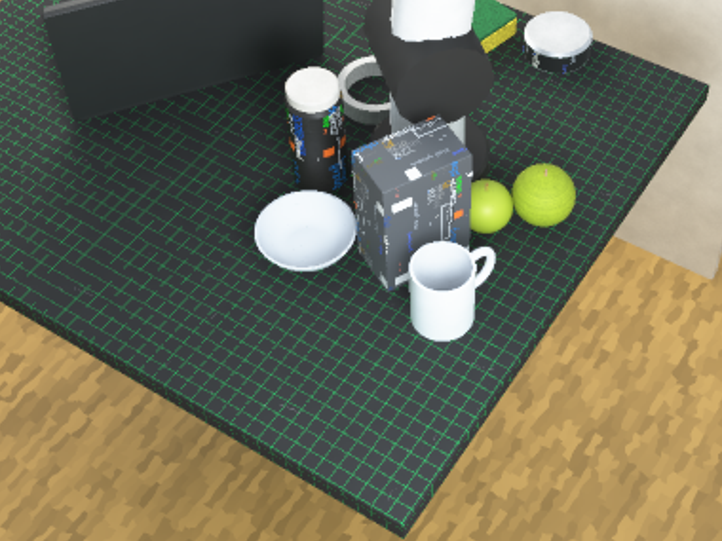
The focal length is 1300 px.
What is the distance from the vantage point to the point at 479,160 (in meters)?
1.48

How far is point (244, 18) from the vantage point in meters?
1.52

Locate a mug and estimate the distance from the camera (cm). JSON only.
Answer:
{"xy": [445, 274], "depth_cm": 138.3}

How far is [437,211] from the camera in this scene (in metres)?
1.35

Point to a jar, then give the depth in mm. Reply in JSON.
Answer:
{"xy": [316, 130], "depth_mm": 1408}

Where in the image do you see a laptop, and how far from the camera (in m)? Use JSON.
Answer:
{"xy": [189, 31], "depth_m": 1.509}

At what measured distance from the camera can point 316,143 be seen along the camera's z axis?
4.675 feet

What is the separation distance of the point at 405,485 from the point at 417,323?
182 mm

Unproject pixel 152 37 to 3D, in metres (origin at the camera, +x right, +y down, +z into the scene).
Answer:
(-0.240, -0.270, 1.496)

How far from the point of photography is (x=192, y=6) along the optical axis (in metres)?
1.47

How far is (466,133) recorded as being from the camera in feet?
4.93

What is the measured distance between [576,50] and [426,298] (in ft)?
1.46

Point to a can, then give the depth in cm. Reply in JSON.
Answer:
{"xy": [557, 42], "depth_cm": 159.1}

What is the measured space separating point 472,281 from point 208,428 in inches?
34.72

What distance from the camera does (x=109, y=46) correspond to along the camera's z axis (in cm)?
148.4

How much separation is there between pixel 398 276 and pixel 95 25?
1.441 ft

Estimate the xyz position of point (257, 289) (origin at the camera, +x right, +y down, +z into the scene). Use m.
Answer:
(-0.113, 0.021, 1.421)

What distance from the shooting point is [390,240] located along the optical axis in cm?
134.3
